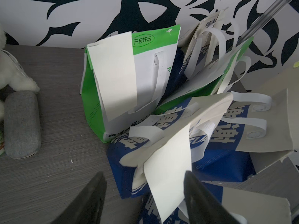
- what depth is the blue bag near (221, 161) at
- Around 325 millimeters.
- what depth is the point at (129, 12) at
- Around 416 millimeters.
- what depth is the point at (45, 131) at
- Around 310 millimeters.
